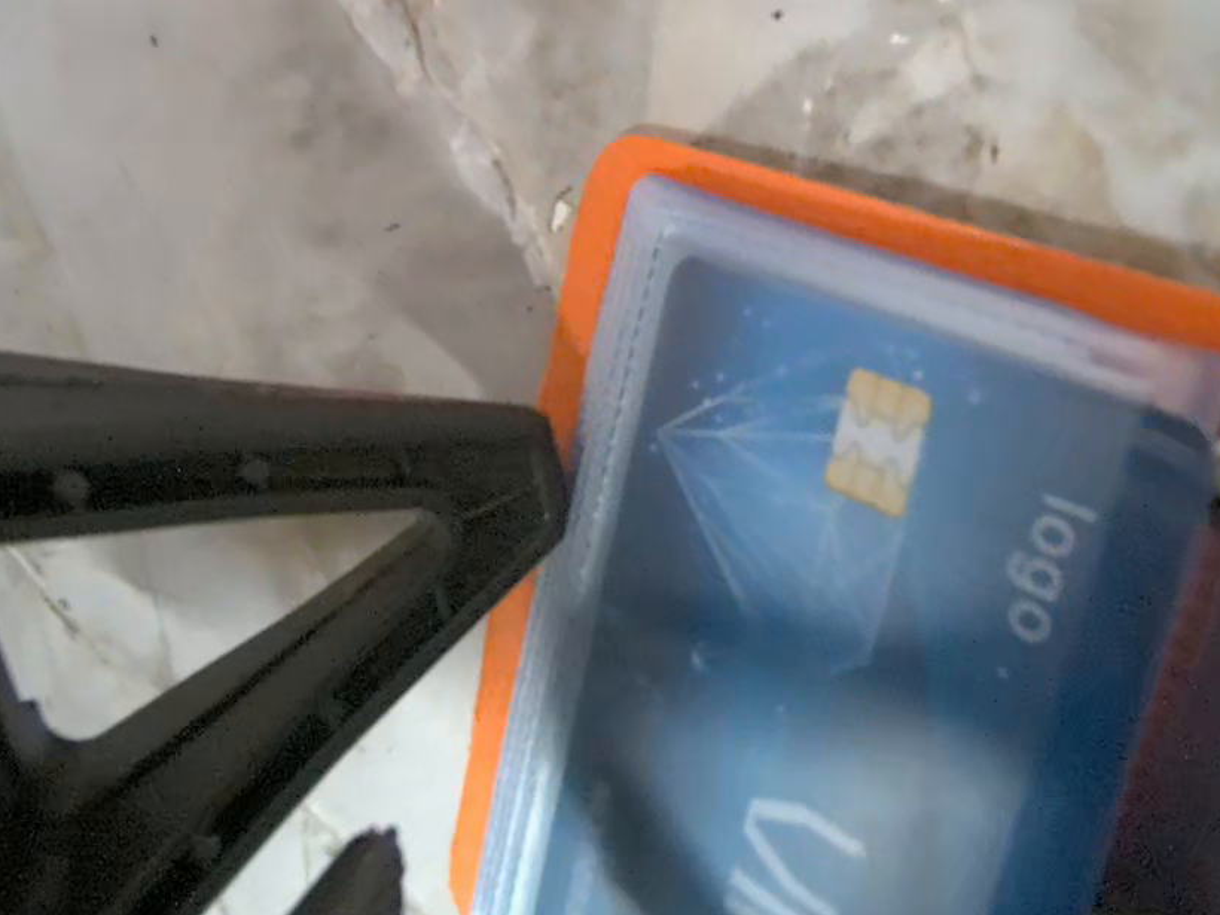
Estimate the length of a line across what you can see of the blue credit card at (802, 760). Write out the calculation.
Physical size ≈ 5.4 cm
Edge pixels: (576, 694), (1103, 849)
Size in the image = √((1103 - 576)² + (849 - 694)²) = 549 px
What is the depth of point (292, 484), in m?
0.10
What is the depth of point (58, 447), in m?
0.08
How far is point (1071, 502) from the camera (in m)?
0.08
